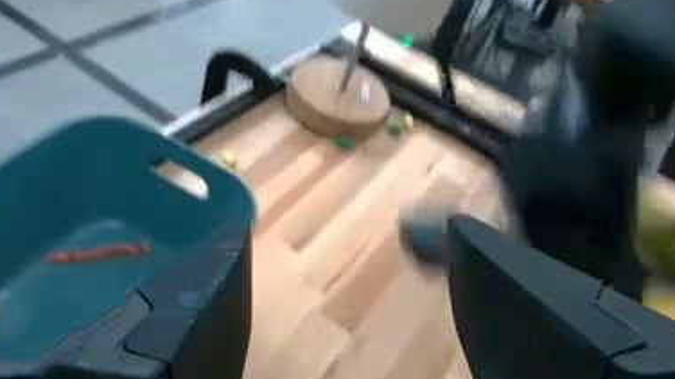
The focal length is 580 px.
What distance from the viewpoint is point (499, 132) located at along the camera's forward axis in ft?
2.808

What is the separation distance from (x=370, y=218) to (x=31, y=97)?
5.736ft

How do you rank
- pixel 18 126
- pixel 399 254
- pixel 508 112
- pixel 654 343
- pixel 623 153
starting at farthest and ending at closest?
pixel 18 126 > pixel 508 112 > pixel 399 254 > pixel 623 153 > pixel 654 343

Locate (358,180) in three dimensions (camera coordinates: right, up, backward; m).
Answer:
(0.024, 0.012, -0.715)

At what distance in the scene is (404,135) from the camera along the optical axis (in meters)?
0.812

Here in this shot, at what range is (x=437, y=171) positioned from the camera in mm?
771

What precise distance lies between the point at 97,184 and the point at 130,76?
184.8cm

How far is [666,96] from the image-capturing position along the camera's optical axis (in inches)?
11.34

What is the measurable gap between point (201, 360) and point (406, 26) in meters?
0.626

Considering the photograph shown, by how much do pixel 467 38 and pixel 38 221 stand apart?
2512 mm

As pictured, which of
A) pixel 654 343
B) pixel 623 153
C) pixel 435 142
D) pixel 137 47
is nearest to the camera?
pixel 654 343

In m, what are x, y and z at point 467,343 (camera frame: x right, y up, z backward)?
(0.021, -0.025, -0.099)

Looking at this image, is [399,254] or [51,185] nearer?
[51,185]

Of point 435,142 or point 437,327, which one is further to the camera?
point 435,142

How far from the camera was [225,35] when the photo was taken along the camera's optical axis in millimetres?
2657

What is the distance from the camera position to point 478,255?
3.63 inches

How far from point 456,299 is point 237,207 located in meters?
0.393

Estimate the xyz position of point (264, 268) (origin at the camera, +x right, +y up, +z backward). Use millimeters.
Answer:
(-72, -77, -578)

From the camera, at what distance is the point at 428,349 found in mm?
564

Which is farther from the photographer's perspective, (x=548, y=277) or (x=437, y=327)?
(x=437, y=327)

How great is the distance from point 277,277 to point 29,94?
1799mm

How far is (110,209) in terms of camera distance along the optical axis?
54.6 centimetres

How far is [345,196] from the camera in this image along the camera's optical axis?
2.253 ft
